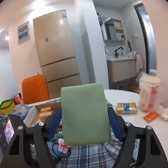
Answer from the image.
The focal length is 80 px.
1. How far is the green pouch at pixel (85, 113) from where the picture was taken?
About 10.7 cm.
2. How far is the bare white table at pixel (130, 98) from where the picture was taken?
About 35.8 cm.
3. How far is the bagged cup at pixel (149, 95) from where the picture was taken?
About 21.4 cm.
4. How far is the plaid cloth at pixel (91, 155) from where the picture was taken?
About 14.8 cm.
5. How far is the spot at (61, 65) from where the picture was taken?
About 103.9 cm.
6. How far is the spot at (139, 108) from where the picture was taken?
About 27.1 cm.
